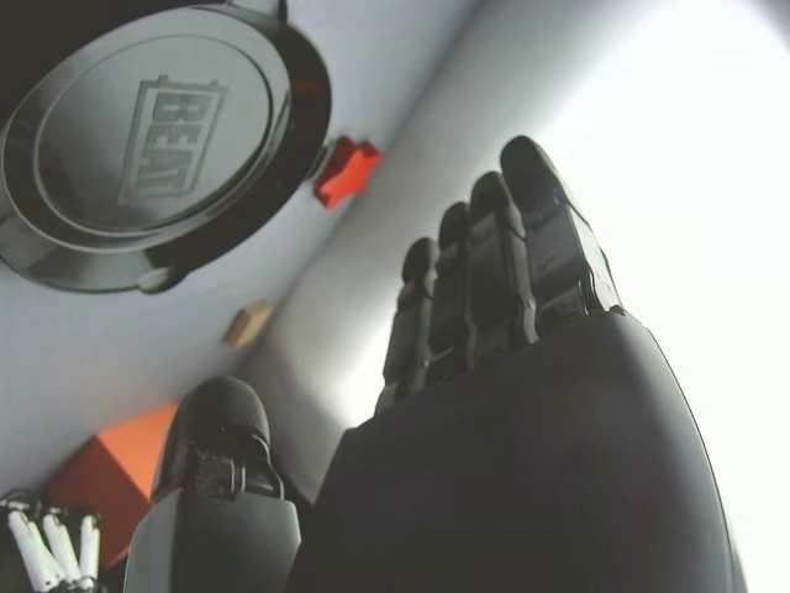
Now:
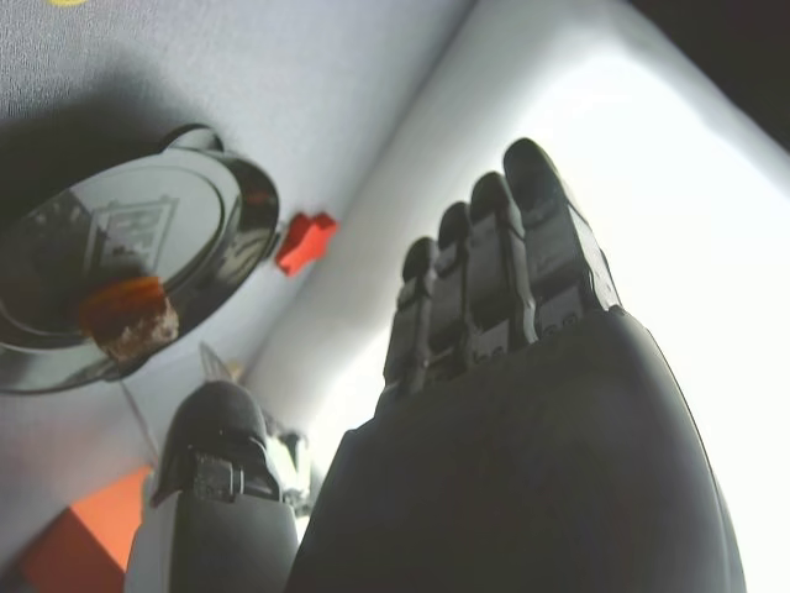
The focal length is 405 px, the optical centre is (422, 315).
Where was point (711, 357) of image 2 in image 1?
[771, 321]
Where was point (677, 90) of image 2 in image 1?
[770, 16]
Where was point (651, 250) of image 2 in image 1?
[720, 198]
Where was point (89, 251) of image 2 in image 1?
[134, 135]
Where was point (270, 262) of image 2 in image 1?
[312, 186]
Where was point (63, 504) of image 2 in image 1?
[91, 431]
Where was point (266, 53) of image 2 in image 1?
out of view
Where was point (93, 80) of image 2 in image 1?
out of view
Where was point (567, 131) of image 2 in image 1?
[641, 59]
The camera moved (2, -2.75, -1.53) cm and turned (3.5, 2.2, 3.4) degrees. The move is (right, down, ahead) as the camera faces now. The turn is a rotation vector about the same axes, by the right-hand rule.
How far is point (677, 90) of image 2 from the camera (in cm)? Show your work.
In image 1: (770, 16)
Lens distortion: too large to triangulate
Estimated depth ≈ 28.1 cm
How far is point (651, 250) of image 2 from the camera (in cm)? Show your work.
In image 1: (720, 198)
Lens distortion: small
Corrected for the turn = (720, 198) rotated by (-3.5, -2.2, -3.4) degrees = (686, 211)
Shift in y = 211 - 250 = -39 px
Pixels from centre = 211 - 315 = -104 px
Depth = (focal length · move down - pixels from centre · move ahead) / shift = (405 · (-2.75) - (-104) · (-1.53)) / (-39) = (-1113.75 - 159.12) / (-39) = -1272.87 / (-39) = 32.6 cm
